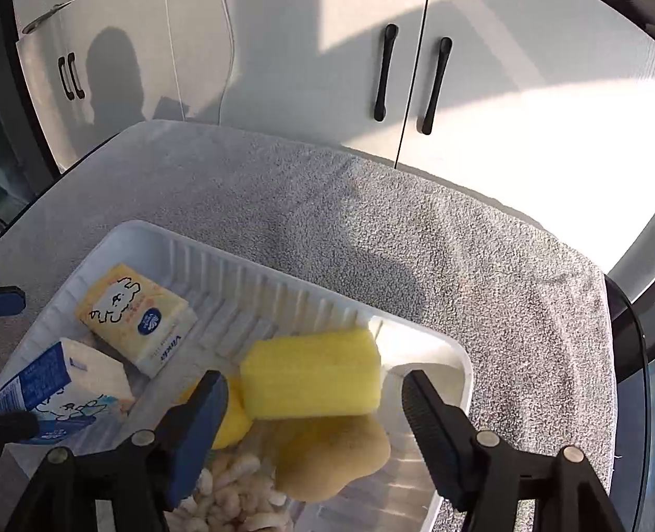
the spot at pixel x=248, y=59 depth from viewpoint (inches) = 14.9
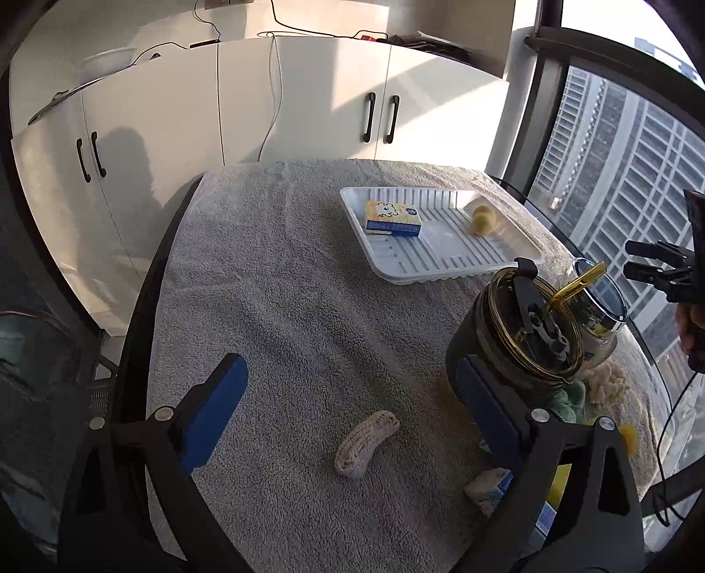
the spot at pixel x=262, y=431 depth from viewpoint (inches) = 6.9
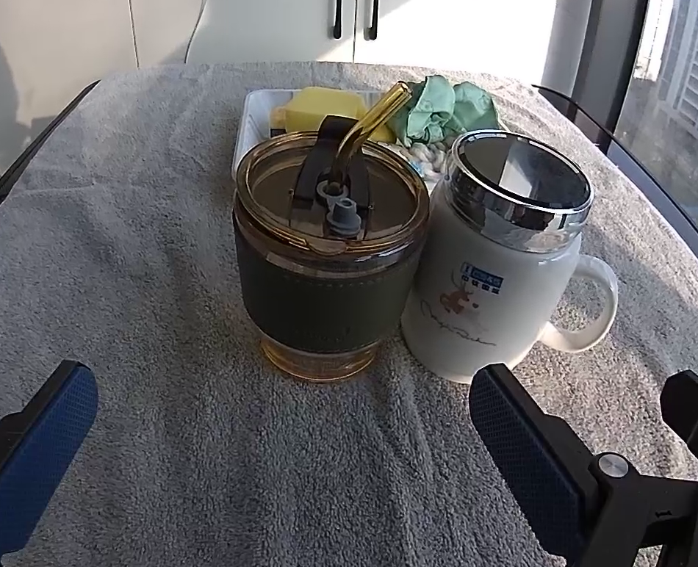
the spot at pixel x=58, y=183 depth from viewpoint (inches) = 14.0
